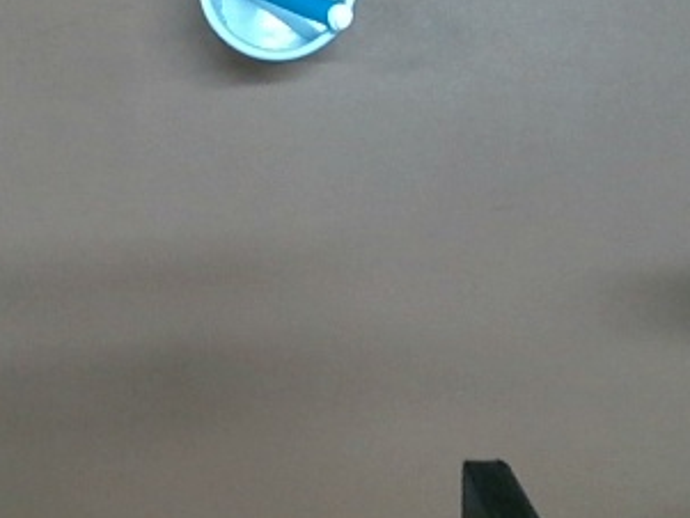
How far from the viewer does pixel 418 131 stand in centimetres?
59.9

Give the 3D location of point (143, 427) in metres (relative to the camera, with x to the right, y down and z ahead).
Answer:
(-0.141, 0.116, 0.622)

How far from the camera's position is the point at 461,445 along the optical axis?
0.63m

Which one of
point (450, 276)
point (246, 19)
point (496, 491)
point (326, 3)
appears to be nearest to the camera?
point (496, 491)

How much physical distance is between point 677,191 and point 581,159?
6.7 centimetres

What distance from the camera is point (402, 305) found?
0.62 m

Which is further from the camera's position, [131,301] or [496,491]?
[131,301]

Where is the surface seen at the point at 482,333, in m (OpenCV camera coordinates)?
(0.092, 0.049, 0.621)

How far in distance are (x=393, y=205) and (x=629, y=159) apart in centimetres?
16.0

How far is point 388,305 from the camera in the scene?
2.020 ft

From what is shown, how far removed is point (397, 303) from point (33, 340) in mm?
253

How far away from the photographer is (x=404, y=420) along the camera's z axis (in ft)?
2.06

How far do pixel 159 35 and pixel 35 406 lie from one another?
0.894ft

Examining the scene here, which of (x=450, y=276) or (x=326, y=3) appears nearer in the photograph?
(x=326, y=3)

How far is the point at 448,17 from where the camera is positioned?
1.930 ft

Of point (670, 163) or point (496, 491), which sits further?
point (670, 163)

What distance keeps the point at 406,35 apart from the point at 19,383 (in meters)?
0.36

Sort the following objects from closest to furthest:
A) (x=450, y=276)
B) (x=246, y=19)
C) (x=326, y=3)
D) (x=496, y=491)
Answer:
1. (x=496, y=491)
2. (x=326, y=3)
3. (x=246, y=19)
4. (x=450, y=276)

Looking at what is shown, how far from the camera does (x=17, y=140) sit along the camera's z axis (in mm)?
587

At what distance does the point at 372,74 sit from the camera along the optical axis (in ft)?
1.94

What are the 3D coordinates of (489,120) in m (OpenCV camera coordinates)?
(0.096, -0.094, 0.600)

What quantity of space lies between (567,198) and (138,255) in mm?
293

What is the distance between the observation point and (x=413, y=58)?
0.59m
